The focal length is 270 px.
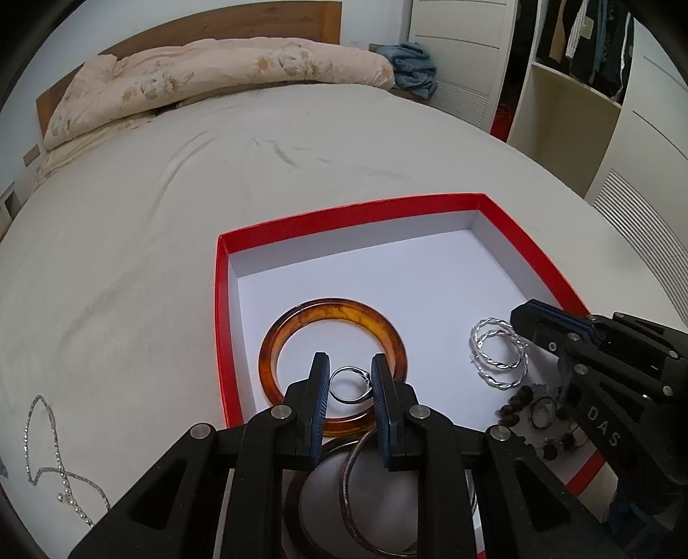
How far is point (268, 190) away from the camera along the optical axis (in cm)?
25.0

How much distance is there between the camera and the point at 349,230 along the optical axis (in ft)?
0.58

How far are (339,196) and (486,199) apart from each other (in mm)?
138

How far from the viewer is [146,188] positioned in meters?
0.26

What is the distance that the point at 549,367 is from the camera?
0.14 meters

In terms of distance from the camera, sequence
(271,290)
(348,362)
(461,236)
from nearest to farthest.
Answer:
(348,362) < (271,290) < (461,236)

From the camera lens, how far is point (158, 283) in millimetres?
168

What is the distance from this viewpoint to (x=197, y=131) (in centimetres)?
41.3

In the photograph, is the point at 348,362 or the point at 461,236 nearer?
the point at 348,362

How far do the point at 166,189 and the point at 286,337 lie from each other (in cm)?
27.4

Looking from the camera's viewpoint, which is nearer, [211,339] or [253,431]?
[253,431]

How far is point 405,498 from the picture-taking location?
0.10m

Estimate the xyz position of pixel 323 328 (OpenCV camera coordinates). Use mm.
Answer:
(-15, 21, 151)

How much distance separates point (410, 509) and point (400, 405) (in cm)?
6.7

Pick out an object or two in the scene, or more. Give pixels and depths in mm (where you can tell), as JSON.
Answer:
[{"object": "open closet", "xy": [581, 86]}, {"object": "blue towel", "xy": [413, 69], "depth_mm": 1038}, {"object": "folded floral duvet", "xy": [207, 73]}, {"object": "white bed sheet", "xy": [172, 215], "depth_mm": 222}, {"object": "white floor", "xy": [348, 172], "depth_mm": 283}, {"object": "amber bangle", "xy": [331, 316]}]

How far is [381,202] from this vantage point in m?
0.17

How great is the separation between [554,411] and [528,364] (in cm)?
3.8

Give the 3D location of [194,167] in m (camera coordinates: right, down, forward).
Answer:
(-0.219, -0.176, 0.295)
